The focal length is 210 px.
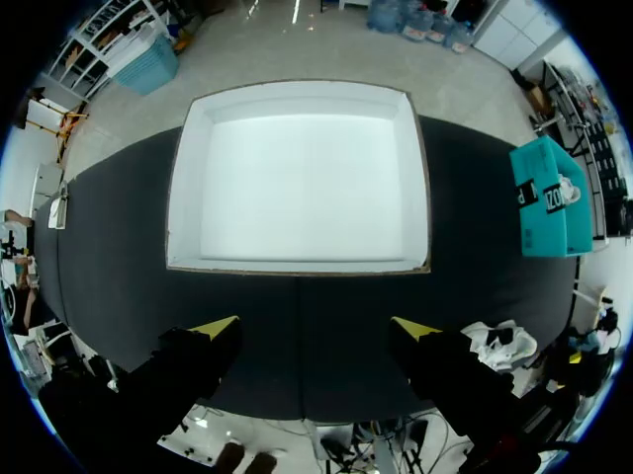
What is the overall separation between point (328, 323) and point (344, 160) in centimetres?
29.0

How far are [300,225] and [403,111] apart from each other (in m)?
0.273

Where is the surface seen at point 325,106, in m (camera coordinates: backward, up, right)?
(-0.324, 0.250, 0.016)

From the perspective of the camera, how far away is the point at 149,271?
353mm

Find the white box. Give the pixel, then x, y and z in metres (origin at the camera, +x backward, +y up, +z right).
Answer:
(300, 188), at (-0.349, 0.093, -0.029)

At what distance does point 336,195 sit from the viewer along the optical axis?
34.9 cm

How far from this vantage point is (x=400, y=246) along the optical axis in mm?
348

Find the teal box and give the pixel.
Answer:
(549, 193)

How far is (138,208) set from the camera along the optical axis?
1.162ft

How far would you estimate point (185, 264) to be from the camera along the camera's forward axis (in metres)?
0.270

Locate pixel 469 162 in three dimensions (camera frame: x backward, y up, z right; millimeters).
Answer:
(-350, 179, 340)

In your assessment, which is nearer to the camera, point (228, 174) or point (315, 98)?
point (315, 98)

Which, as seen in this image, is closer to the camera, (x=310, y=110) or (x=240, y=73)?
(x=310, y=110)

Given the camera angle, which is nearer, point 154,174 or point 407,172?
point 407,172

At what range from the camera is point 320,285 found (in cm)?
35.0

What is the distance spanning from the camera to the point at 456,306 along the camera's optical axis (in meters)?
0.347

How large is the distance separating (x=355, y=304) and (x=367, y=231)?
129mm

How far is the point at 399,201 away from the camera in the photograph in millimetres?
348

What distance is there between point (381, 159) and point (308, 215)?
0.559ft
